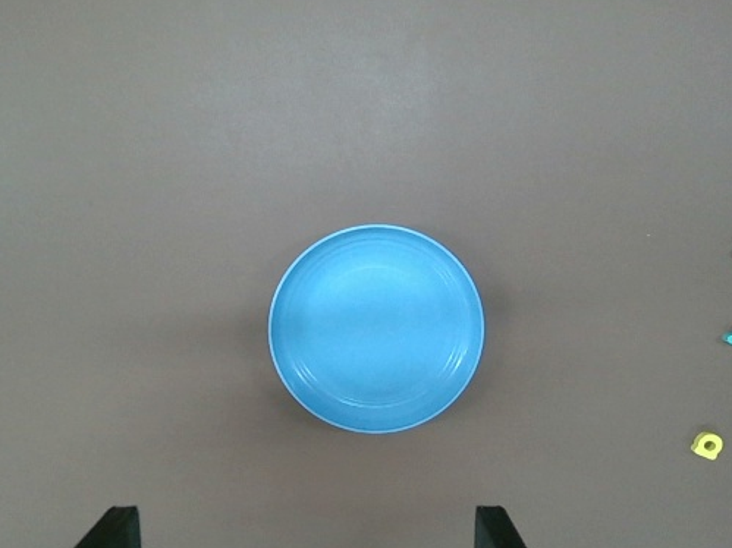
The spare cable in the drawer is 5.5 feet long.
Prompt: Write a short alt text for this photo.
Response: A blue plate on a plain grey-brown surface, seen from above.

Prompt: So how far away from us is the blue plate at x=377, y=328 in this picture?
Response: 536 mm

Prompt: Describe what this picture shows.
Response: A round blue plate sits on a plain grey-brown surface, with a small yellow piece with a hole and a bit of a blue-green object at the right, and two dark gripper tips at the bottom edge.

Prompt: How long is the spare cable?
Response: 5.5 feet

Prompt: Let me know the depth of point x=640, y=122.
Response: 520 mm

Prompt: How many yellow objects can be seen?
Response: There is one yellow object.

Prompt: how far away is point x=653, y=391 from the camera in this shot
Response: 561 mm

